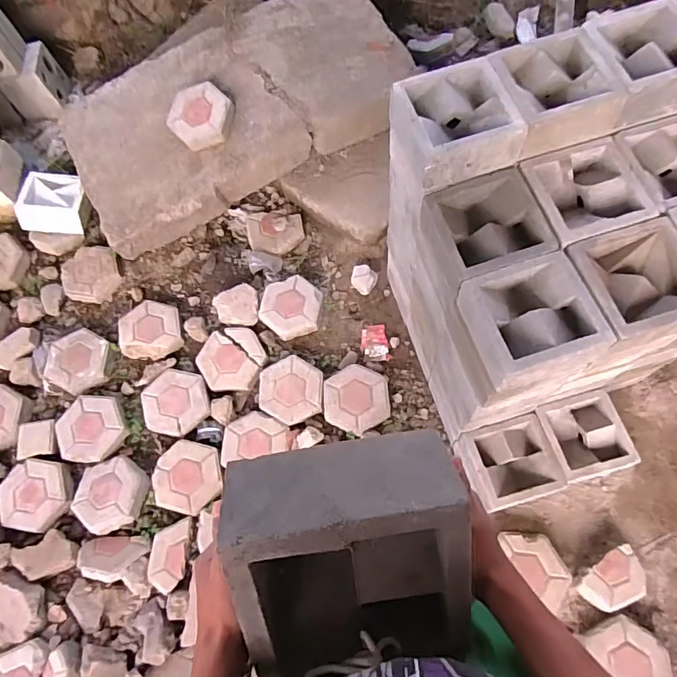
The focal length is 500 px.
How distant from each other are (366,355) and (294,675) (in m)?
1.182

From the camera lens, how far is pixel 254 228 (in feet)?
5.754

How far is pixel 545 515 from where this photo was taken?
1374 millimetres

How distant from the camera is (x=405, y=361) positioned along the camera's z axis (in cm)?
158.1

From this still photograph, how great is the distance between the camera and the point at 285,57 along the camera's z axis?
1.657m

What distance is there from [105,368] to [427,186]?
1192mm

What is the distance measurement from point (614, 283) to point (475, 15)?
156.8 cm

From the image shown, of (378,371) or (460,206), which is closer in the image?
(460,206)

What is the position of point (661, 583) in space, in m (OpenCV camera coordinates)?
(0.850, 0.646, 1.305)

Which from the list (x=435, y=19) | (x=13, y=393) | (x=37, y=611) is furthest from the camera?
(x=435, y=19)

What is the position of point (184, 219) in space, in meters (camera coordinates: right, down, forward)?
(-0.526, -0.408, 1.697)

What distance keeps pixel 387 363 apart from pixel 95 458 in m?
0.948

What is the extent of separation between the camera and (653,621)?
4.105 ft

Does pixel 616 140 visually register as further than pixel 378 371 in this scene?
No

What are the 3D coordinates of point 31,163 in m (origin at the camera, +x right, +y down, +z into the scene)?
(-1.203, -0.685, 1.943)

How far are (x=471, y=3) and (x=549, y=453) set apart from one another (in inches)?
69.11

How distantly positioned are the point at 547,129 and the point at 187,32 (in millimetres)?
1383

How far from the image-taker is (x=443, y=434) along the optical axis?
4.922ft

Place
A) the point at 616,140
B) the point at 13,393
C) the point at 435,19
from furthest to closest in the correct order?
1. the point at 435,19
2. the point at 13,393
3. the point at 616,140

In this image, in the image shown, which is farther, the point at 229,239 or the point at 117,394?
the point at 229,239

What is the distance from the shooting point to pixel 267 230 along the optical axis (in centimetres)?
174.4

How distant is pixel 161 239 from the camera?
1698 mm

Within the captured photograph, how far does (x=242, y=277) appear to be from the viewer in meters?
1.737
